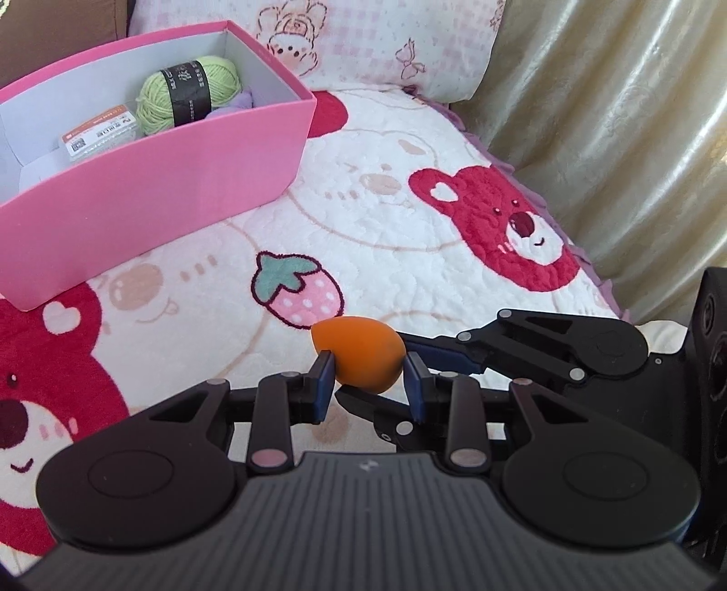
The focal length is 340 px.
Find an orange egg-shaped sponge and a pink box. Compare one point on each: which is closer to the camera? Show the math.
Orange egg-shaped sponge: at (369, 352), depth ≈ 15.8 cm
Pink box: at (135, 208), depth ≈ 19.5 cm
Comparison: 15.8 < 19.5
Closer: orange egg-shaped sponge
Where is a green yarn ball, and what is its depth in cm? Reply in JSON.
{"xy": [155, 116], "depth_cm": 26.0}
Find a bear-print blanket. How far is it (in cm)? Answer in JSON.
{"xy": [397, 224], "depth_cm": 33.6}
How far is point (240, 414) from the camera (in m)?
0.092
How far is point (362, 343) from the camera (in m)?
0.161
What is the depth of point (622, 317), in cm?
37.7
